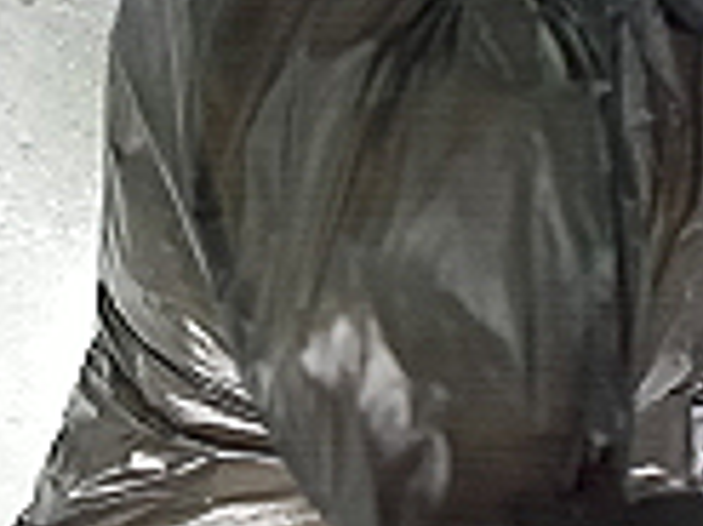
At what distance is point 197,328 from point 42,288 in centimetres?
57.6

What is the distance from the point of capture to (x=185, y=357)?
0.141 meters

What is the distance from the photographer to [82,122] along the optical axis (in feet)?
1.981

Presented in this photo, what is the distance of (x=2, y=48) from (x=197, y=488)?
0.631 m

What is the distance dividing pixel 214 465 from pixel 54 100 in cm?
59.5

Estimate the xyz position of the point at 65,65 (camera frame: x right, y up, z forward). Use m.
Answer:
(-0.327, 0.226, 0.595)

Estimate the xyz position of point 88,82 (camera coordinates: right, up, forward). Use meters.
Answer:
(-0.305, 0.209, 0.603)

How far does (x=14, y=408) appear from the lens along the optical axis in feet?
2.066

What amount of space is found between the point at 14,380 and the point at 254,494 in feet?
2.030

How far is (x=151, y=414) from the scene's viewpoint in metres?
0.149

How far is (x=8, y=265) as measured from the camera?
23.76 inches

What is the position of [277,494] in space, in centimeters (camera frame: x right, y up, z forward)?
(-2.0, -6.3, 14.1)

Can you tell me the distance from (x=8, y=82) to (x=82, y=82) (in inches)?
2.98

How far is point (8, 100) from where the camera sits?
1.910ft

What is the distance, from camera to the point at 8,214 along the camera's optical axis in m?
0.595

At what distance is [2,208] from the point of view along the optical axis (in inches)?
23.36

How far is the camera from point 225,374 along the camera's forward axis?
0.446ft
